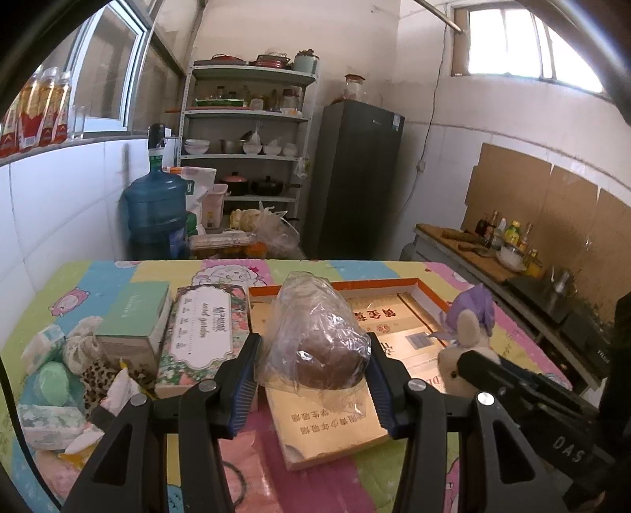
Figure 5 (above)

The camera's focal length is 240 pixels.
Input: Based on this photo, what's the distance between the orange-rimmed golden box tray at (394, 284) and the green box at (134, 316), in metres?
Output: roughly 0.379 metres
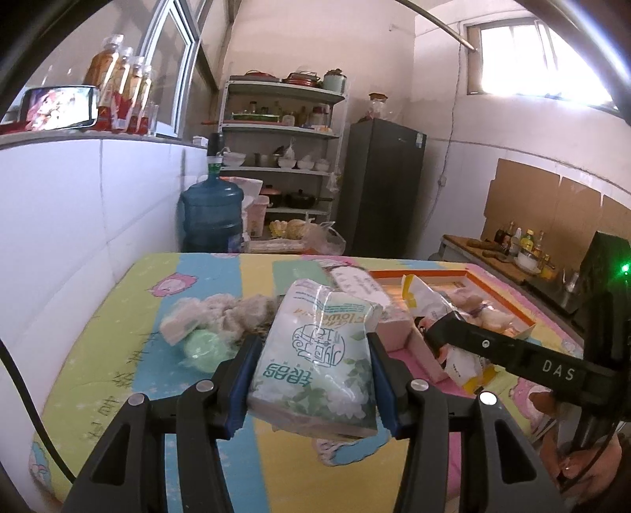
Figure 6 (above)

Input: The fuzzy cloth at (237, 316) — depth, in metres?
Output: roughly 0.277 metres
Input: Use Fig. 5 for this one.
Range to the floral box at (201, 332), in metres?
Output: roughly 0.196 metres
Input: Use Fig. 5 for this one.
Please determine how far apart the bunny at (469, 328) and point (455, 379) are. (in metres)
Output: roughly 0.036 metres
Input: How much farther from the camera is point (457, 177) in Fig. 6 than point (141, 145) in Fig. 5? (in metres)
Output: 0.915 metres
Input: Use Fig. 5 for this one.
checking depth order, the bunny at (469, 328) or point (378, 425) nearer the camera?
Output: the bunny at (469, 328)
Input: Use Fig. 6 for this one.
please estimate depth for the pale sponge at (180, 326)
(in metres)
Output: roughly 0.208 metres
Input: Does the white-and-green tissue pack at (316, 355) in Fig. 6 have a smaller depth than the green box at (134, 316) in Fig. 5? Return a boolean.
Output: true
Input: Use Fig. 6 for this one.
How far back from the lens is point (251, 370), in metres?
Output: roughly 0.092 metres
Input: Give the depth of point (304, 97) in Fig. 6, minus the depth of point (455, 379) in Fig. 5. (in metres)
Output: 1.611 metres
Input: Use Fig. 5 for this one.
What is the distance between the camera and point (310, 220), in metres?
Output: roughly 2.148 metres
